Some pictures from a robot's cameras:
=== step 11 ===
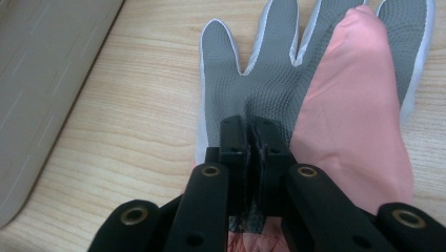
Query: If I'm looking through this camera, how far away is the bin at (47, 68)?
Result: Roughly 163 millimetres
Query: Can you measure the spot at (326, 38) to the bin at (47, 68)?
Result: Roughly 184 millimetres
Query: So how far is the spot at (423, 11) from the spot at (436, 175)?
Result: Roughly 74 millimetres
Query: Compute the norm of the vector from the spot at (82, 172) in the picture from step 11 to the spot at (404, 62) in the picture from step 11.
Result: Roughly 197 millimetres
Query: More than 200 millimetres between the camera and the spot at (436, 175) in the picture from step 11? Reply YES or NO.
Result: NO
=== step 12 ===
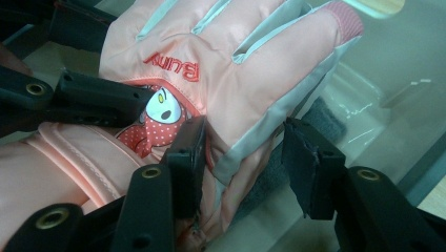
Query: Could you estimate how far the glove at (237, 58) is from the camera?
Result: Roughly 83 millimetres
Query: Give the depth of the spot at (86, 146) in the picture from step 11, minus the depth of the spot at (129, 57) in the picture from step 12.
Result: 74 millimetres
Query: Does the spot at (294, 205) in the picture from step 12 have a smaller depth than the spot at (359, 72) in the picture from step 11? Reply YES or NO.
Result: NO
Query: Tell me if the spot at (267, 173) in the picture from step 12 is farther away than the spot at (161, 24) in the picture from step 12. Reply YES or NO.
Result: YES
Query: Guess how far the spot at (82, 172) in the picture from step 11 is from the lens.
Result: Roughly 161 millimetres
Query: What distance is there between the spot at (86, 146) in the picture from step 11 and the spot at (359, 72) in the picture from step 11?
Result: Roughly 179 millimetres
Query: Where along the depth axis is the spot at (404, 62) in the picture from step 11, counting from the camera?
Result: Roughly 95 millimetres
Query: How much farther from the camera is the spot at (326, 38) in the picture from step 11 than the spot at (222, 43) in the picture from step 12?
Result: 25 millimetres
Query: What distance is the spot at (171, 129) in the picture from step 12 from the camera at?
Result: Roughly 87 millimetres
